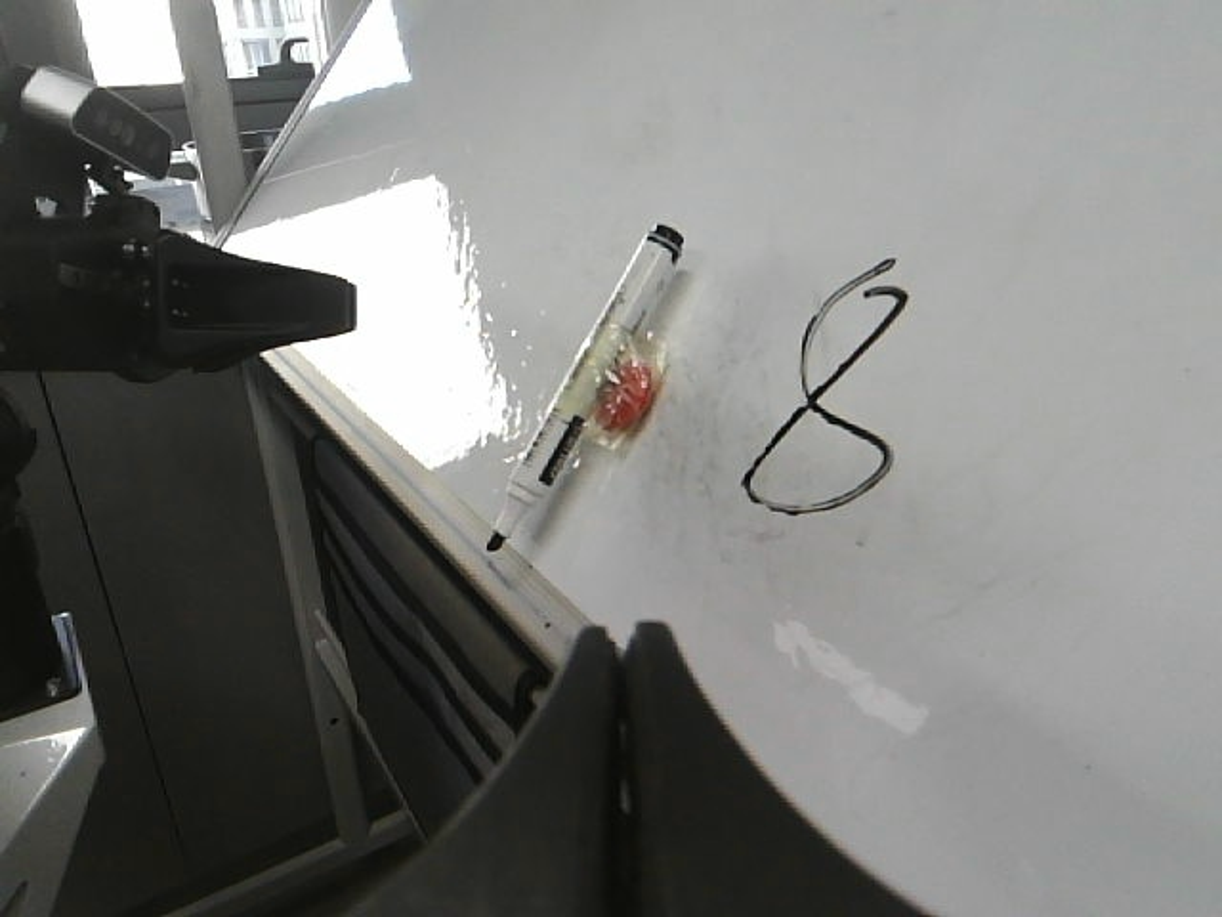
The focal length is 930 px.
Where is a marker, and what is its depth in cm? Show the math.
Location: (646, 277)
Edge pixels: (492, 551), (673, 230)
Size in the image = √((673 − 492)² + (551 − 230)²) = 369 px
Real size ≈ 14.9 cm
Depth = focal length × real size ÷ size in the image = 930 × 14.9 ÷ 369 = 37.6 cm
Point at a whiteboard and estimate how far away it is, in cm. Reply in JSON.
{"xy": [965, 660], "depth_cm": 23.2}
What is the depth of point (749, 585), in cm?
28.8
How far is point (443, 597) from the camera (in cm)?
42.5
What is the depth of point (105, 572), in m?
0.982
